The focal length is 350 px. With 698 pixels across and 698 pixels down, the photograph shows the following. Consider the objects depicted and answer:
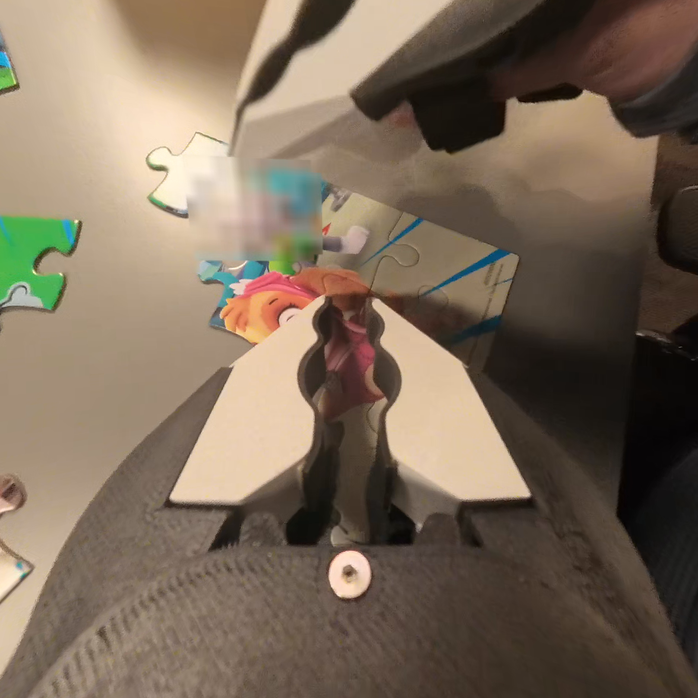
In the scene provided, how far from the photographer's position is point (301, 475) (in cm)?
6.9

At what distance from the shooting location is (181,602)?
49 millimetres

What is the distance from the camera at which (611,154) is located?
0.178 meters

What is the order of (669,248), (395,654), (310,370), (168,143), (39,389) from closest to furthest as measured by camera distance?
(395,654), (310,370), (39,389), (168,143), (669,248)

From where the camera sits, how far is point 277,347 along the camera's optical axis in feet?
0.341

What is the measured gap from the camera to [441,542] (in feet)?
0.191

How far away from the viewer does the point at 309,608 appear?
4.8cm

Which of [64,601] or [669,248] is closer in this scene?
[64,601]

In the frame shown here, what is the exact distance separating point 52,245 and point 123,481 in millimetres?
148

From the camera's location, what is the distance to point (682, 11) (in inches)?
3.47

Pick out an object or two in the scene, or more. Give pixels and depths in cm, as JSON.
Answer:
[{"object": "grey table", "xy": [119, 371], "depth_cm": 14.7}]

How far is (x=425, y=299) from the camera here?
0.157 metres

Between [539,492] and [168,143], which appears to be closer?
[539,492]

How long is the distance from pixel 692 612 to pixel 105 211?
32.1cm

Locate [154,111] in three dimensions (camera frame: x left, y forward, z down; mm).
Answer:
(101, 178, -124)

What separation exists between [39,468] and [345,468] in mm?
118

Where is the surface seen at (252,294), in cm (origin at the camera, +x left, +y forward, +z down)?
(4.3, 15.6, -2.5)
